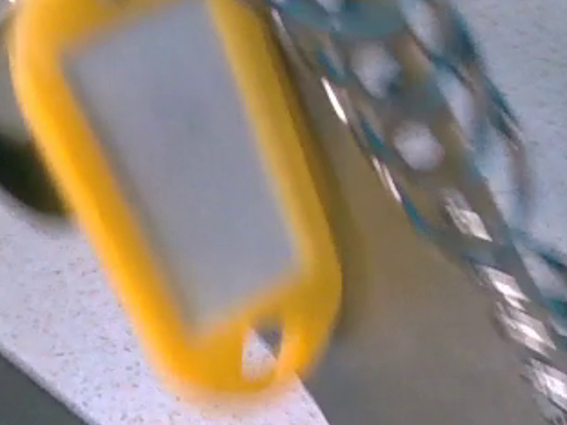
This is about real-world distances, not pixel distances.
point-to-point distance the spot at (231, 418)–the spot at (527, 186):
22.2 centimeters
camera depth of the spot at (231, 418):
40.5 centimeters
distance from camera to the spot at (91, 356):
47.1 centimeters
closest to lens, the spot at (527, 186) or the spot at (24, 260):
the spot at (527, 186)
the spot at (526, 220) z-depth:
42.2 centimeters
